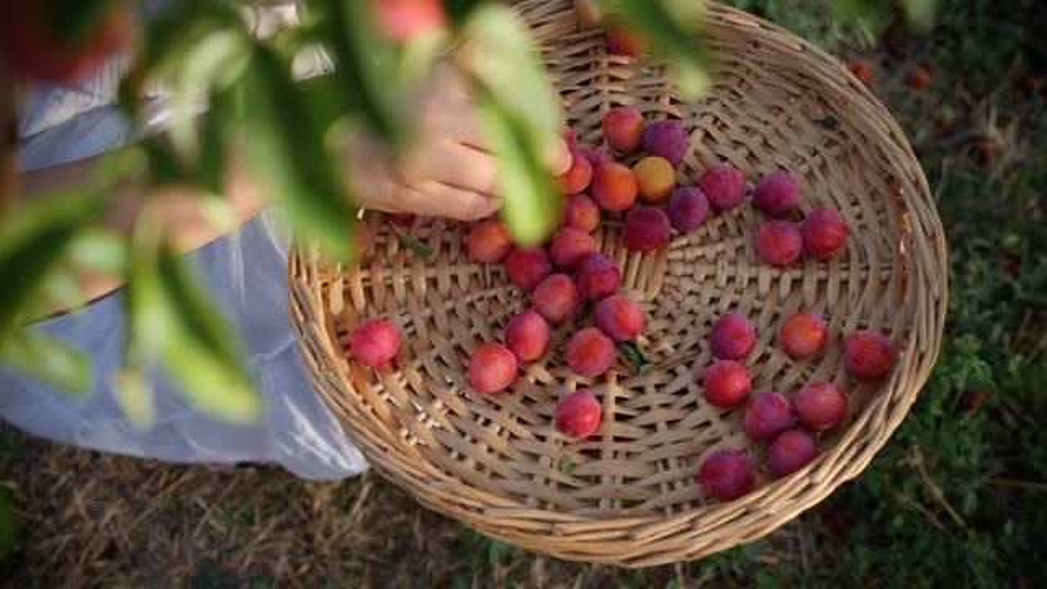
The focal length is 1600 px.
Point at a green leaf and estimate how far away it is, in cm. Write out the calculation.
Position in the image: (293, 154)
Opposite edges: (256, 54), (336, 251)
Apparent size = √((336 − 256)² + (251 − 54)²) = 213 px
Real size ≈ 9.0 cm
Distance from the camera = focal length × real size ÷ apparent size = 1600 × 9.0 ÷ 213 = 67.6 cm
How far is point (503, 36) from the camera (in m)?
0.71
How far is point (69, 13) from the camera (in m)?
0.66
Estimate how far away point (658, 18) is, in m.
0.69
